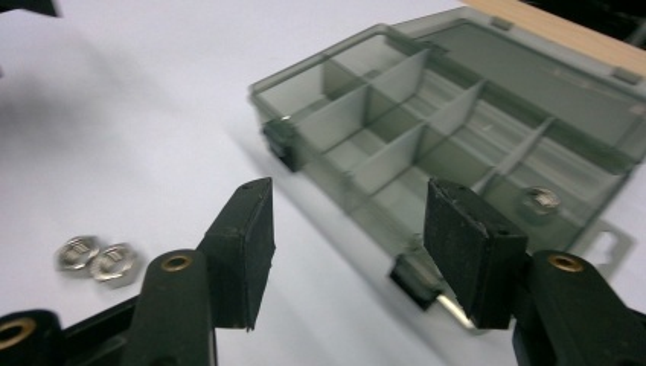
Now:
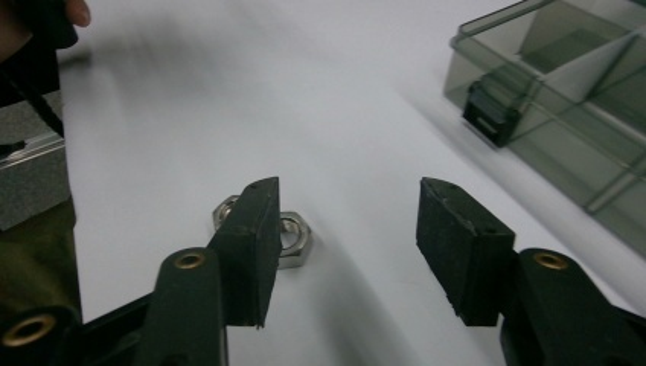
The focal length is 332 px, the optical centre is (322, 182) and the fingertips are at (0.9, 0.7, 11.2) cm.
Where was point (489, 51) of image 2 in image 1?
[269, 104]
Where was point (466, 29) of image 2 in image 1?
[258, 87]
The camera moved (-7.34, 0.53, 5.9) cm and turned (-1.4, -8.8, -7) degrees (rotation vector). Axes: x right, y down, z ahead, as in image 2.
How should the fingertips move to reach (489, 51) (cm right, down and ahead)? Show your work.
In image 1: (269, 104)
Lens distortion: small
Without the rotation = (269, 104) rotated by (1.4, 8.8, 7) degrees = (330, 93)
Shift in x = 330 - 489 = -159 px
Pixels from centre = 330 - 322 = 8 px
Depth = (focal length × move right - pixels from centre × move ahead) / shift = (332 × (-7.34) - 8 × 5.9) / (-159) = (-2436.88 - 47.2) / (-159) = -2484.08 / (-159) = 15.6 cm
Right of the camera = (x - centre x) × depth / focal length = (489 - 322) × 15.6 / 332 = 7.8 cm
Down from the camera = (y - centre y) × depth / focal length = (51 - 182) × 15.6 / 332 = -6.2 cm
From the fingertips = (right, down, depth) - fingertips = (7.8, -6.2, 15.6) - (0.9, 0.7, 11.2) = (6.9, -6.9, 4.4) cm
Between the fingers? no
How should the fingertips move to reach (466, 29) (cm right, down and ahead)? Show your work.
In image 1: (258, 87)
Lens distortion: small
Without the rotation = (258, 87) rotated by (1.4, 8.8, 7) degrees = (322, 76)
Shift in x = 322 - 466 = -144 px
Pixels from centre = 322 - 322 = 0 px
Depth = (focal length × move right - pixels from centre × move ahead) / shift = (332 × (-7.34) - 0 × 5.9) / (-144) = (-2436.88 - 0) / (-144) = -2436.88 / (-144) = 16.9 cm
Right of the camera = (x - centre x) × depth / focal length = (466 - 322) × 16.9 / 332 = 7.3 cm
Down from the camera = (y - centre y) × depth / focal length = (29 - 182) × 16.9 / 332 = -7.8 cm
From the fingertips = (right, down, depth) - fingertips = (7.3, -7.8, 16.9) - (0.9, 0.7, 11.2) = (6.4, -8.5, 5.7) cm
Between the fingers? no
